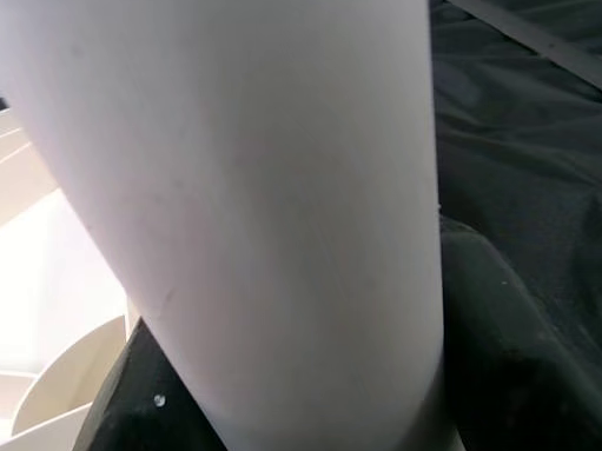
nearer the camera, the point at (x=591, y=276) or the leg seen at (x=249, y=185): the leg seen at (x=249, y=185)
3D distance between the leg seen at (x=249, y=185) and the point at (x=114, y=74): 0.02 meters
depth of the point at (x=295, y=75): 0.05 meters
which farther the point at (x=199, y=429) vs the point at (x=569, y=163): the point at (x=569, y=163)
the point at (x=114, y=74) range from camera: 0.05 meters
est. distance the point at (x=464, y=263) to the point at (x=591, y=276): 0.23 meters
